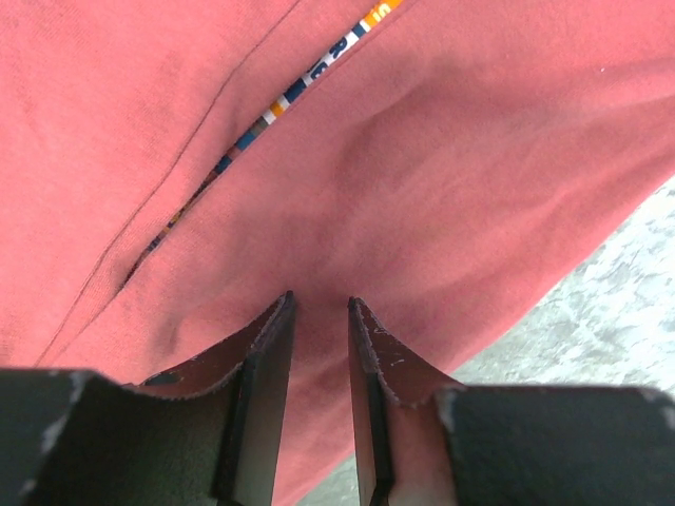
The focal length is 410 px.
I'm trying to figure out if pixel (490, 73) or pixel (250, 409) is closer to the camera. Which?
Pixel (250, 409)

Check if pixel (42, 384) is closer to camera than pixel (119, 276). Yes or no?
Yes

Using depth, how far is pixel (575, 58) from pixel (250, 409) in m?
About 0.147 meters

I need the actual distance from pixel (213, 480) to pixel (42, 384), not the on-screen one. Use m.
About 0.041 meters

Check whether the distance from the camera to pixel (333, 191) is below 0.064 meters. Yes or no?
No

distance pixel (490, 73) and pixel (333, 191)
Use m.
About 0.063 meters

